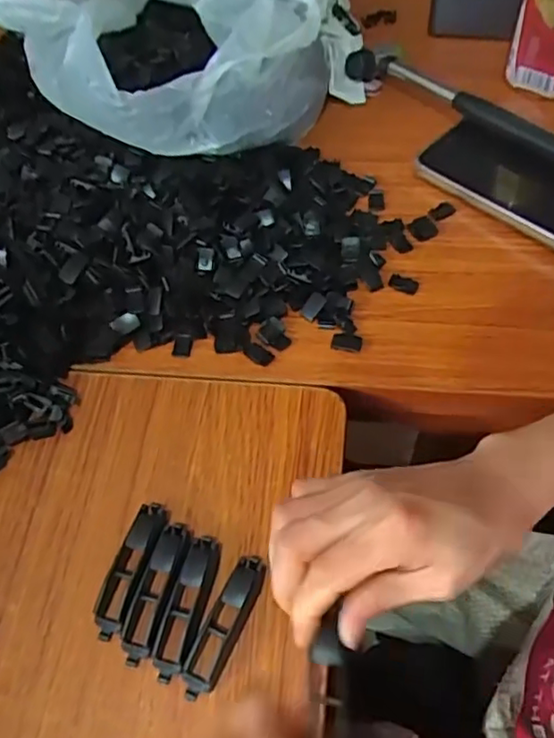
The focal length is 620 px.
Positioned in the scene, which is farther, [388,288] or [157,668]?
[388,288]

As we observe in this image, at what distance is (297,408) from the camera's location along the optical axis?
0.41 metres

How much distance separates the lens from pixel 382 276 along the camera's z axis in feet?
1.51

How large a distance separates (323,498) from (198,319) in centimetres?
19.8

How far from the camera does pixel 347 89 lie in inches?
22.53

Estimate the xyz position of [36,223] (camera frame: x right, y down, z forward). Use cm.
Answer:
(-17.3, -10.4, 45.4)

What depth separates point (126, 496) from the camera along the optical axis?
381mm

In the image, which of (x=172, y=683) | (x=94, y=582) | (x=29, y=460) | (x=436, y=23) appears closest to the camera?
(x=172, y=683)

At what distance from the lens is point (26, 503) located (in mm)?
385

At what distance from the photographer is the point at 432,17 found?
61.0cm

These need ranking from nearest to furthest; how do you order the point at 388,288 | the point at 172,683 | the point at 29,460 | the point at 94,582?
the point at 172,683 → the point at 94,582 → the point at 29,460 → the point at 388,288

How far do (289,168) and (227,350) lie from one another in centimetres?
17.6

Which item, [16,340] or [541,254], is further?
[541,254]

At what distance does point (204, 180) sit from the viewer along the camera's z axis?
0.49m

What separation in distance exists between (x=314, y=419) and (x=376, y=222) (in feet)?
0.59

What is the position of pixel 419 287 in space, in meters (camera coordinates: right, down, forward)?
(0.104, -0.059, 0.454)

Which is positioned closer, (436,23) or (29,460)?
(29,460)

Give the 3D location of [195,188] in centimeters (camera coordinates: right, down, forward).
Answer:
(-6.1, -13.4, 47.5)

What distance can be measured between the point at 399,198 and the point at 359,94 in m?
0.13

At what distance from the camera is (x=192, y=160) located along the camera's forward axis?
48.4 centimetres

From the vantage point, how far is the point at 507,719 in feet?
1.20

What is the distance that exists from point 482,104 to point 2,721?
1.774ft

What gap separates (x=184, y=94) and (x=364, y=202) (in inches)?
6.36
